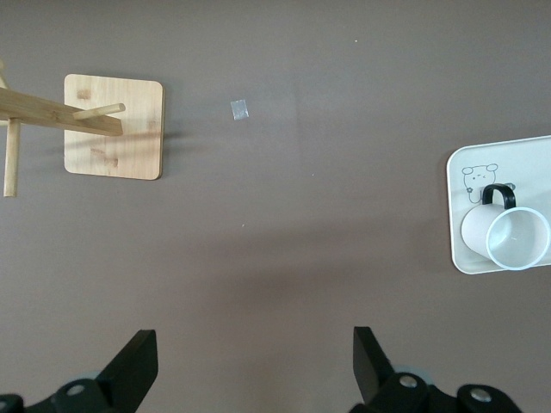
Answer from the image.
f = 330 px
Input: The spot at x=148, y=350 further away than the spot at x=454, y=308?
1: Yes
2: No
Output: 2
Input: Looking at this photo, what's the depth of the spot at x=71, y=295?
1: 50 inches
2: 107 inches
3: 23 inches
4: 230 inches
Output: 3
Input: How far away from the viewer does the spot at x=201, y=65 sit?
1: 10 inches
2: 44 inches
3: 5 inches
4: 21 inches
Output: 4
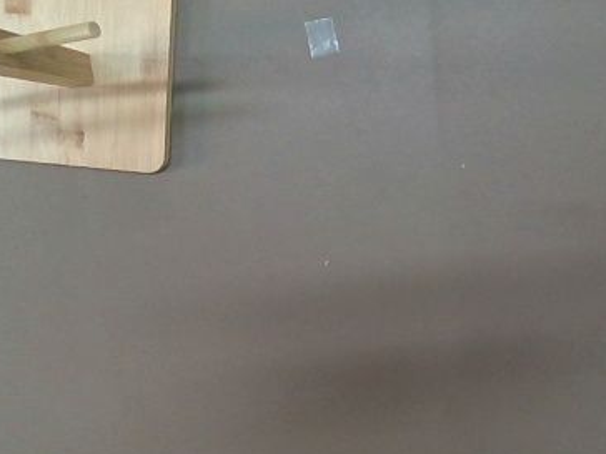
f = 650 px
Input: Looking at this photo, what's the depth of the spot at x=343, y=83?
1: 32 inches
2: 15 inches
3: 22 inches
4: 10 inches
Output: 3
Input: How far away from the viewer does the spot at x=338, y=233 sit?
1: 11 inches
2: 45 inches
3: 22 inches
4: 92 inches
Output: 3
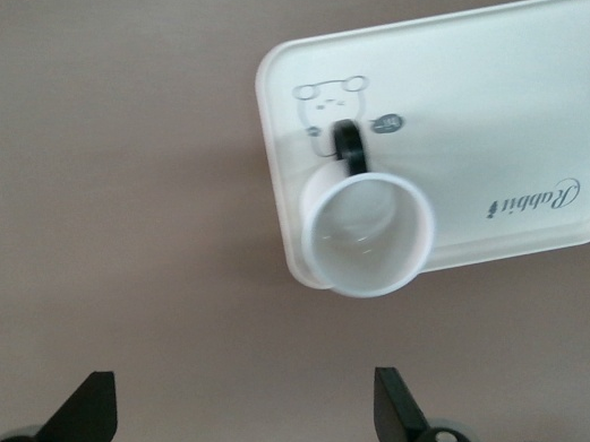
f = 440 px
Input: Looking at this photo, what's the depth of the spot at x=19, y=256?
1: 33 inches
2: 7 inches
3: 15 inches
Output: 3
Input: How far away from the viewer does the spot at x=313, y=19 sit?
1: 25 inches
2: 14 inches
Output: 2
